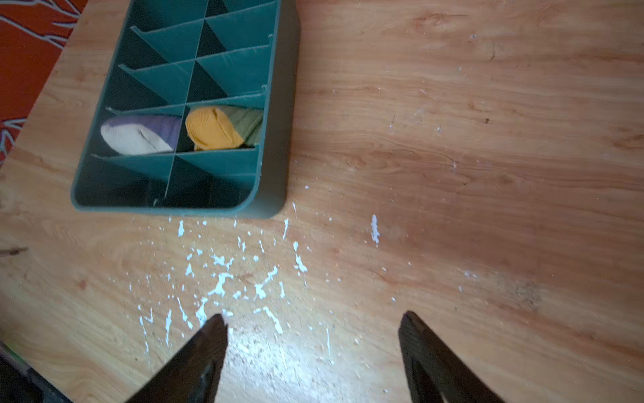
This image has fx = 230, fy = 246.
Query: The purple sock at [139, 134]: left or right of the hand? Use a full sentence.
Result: In the photo, the purple sock at [139, 134] is found to the left of the gripper.
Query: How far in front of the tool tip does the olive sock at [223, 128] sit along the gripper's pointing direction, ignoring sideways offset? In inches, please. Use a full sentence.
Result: In the pointing direction, the distance still to close between the jaws and the olive sock at [223, 128] is 7 in.
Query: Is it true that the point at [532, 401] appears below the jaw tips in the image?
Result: Yes.
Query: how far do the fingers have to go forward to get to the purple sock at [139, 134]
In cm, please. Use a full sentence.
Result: To be level with the purple sock at [139, 134], the gripper must still advance 20 cm.
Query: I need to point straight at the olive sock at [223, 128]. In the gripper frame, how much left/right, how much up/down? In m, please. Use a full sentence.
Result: To line the gripper up with the olive sock at [223, 128] in its own frame, it should move 0.09 m to the left and 0.04 m up.
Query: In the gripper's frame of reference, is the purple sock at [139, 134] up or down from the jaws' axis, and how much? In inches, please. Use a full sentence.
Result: The gripper's vertical error to the purple sock at [139, 134], expressed in its own frame, is 1 in up.
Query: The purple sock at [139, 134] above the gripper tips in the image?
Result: Yes.
